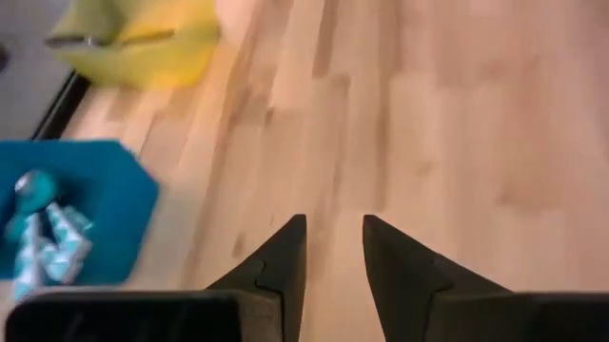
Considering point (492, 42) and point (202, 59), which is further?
point (202, 59)

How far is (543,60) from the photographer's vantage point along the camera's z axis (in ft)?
0.98

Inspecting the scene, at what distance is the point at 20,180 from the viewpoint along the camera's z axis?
13.19 inches

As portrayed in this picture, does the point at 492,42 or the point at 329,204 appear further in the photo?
the point at 492,42

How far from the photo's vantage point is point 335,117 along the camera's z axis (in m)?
0.32

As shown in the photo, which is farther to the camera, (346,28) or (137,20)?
(137,20)

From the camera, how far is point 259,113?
1.120 ft

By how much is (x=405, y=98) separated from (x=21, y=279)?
0.36m

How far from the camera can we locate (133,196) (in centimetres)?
28.3

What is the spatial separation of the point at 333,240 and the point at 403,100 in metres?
0.16

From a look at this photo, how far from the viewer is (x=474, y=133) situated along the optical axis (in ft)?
0.92

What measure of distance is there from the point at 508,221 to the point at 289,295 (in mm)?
241

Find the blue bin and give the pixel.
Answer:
[67,214]

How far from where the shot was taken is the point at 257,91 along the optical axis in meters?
0.36

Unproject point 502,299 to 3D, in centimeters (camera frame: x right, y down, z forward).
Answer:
(2.6, 1.7, 4.1)

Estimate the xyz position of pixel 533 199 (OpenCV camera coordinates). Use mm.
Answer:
(182, 20, 246)

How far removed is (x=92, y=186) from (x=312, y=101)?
0.854ft

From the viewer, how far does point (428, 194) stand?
0.868 ft
